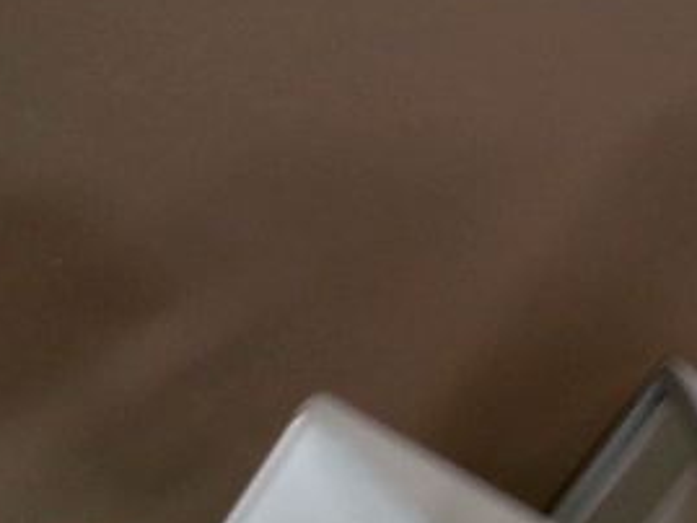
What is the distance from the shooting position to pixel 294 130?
47.4 cm

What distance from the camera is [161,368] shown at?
0.519 metres

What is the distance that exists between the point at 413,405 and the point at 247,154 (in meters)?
0.148

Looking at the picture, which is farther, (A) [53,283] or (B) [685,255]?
(A) [53,283]

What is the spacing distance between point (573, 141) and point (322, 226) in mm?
126

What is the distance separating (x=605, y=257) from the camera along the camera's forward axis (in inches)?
18.67

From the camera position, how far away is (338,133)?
472 millimetres

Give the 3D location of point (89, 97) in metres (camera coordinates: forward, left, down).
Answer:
(0.481, 0.118, -0.077)

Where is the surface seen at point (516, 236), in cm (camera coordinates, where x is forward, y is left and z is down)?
(47.7, -8.1, -1.2)

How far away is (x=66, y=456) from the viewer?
54.1 centimetres

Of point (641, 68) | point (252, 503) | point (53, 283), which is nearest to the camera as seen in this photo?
point (252, 503)

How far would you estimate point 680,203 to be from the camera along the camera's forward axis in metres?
0.461

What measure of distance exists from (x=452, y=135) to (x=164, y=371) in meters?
0.185

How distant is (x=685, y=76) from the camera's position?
17.43 inches

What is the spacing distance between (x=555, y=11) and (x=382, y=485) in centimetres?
26.2

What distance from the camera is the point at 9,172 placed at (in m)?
0.497

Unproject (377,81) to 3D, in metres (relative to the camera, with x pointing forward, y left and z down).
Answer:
(0.463, -0.014, -0.084)

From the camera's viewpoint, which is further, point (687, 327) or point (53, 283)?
point (53, 283)

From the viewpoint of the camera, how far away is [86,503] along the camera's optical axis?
54.9cm

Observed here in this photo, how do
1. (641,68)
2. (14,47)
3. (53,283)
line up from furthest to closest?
(53,283) → (14,47) → (641,68)

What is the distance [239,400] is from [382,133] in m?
0.154

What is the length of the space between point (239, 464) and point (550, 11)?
0.274m

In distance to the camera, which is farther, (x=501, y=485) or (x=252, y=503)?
(x=501, y=485)
